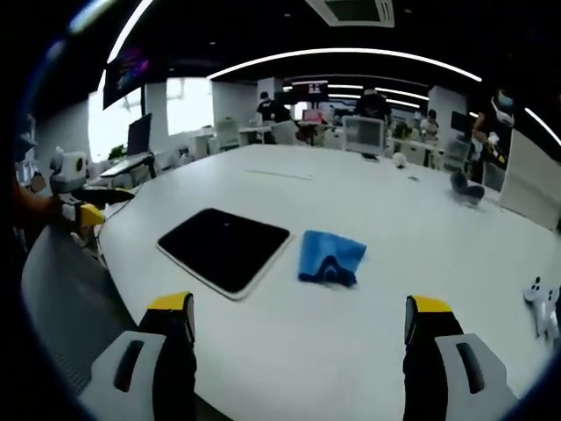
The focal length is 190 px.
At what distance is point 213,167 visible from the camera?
778 mm

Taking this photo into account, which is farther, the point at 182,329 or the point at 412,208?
the point at 412,208

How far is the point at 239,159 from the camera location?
0.90m

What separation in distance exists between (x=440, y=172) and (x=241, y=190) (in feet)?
3.46

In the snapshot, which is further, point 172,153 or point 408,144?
point 172,153

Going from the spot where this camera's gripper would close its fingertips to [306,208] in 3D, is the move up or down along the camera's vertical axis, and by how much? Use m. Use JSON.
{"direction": "up", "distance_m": 0.070}

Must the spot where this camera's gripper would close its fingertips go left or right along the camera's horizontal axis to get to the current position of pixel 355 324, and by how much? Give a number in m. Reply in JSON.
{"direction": "right", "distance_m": 0.059}

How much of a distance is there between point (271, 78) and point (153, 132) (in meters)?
4.23

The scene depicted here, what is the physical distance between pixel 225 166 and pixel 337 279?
2.396ft

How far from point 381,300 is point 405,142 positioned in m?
2.83

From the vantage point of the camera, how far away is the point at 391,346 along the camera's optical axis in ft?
0.46

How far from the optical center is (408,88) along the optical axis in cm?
407.6

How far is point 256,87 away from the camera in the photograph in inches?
230.19

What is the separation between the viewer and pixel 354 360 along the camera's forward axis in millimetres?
135

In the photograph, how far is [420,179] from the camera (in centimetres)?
64.0

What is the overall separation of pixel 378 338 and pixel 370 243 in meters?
0.17

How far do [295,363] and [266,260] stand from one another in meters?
0.15

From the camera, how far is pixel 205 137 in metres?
4.16

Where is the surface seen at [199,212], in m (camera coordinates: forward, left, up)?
(0.394, 0.217, 0.005)

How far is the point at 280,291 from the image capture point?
8.68 inches

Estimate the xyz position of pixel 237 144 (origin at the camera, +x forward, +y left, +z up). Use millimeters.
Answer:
(3617, 1156, 1500)

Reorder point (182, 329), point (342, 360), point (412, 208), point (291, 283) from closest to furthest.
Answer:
1. point (182, 329)
2. point (342, 360)
3. point (291, 283)
4. point (412, 208)

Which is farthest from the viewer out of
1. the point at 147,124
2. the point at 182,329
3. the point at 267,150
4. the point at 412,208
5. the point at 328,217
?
the point at 267,150

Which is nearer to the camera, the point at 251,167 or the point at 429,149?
the point at 251,167

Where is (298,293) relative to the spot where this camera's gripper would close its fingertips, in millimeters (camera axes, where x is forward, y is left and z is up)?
(91, 4, -43)

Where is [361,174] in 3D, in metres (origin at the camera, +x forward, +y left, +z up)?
(0.652, -0.260, 0.153)

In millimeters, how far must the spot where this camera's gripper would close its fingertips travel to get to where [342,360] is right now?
97
